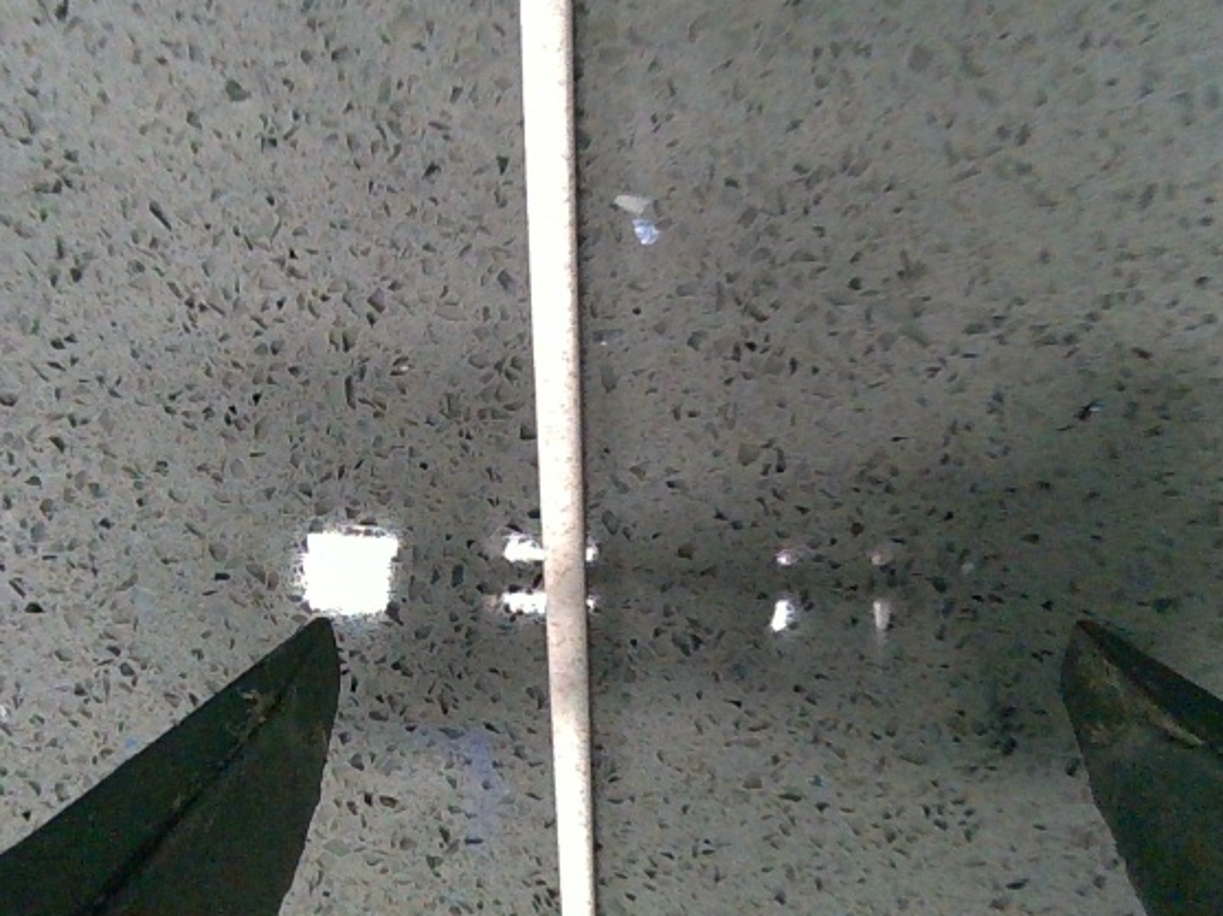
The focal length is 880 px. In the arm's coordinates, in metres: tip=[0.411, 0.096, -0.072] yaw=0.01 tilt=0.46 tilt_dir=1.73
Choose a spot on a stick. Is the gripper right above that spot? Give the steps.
Stick: pixel (556, 438)
Spot straight below the gripper: (678, 591)
Offset right in the image ≈ -0.017 m
Offset up in the image ≈ 0.022 m
Image right, in the arm's axes = (cos(yaw), sin(yaw)) = (cos(0.01), sin(0.01)) = (1.000, 0.010)
Image up, in the arm's axes = (-sin(yaw), cos(yaw)) = (-0.010, 1.000)
Move = offset right × image right + offset up × image up = -0.017 × (1.000, 0.010) + 0.022 × (-0.010, 1.000) = (-0.017, 0.022) m
New position = tip + move = (0.411, 0.096) + (-0.017, 0.022) = (0.394, 0.118) m
Length of the move = √((-0.017)² + 0.022²) = 0.028 m
Lined up (within 0.02 m)? 0.028 ≥ 0.02, so no
